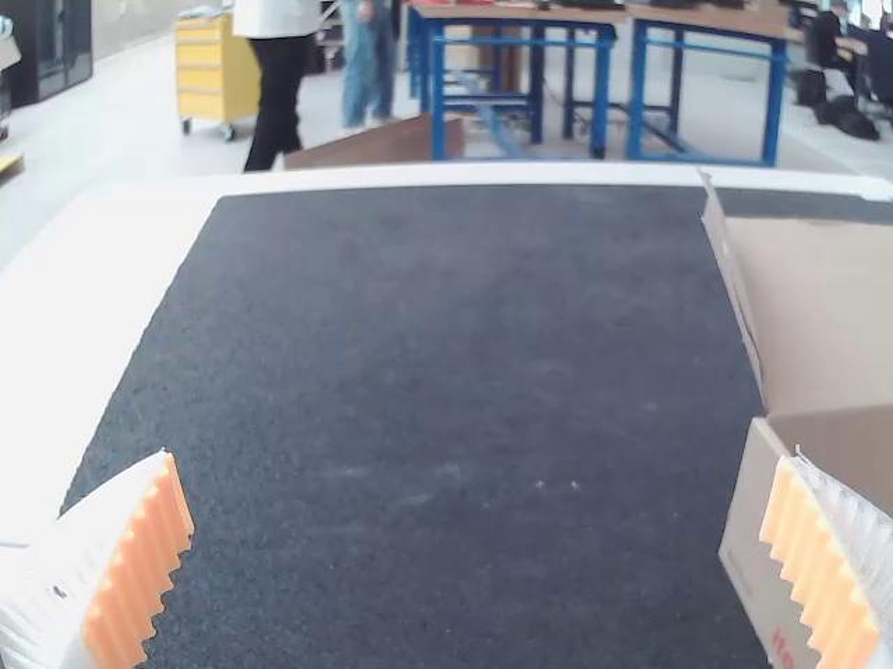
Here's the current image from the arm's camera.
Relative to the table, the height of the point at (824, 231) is 15cm.
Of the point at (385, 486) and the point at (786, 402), the point at (786, 402) is higher.
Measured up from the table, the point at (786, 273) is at 13cm.
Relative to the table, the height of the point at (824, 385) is 10cm.
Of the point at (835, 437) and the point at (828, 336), the point at (828, 336) is higher.
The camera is 27cm above the table.
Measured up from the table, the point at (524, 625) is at 0cm.
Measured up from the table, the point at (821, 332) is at 12cm.
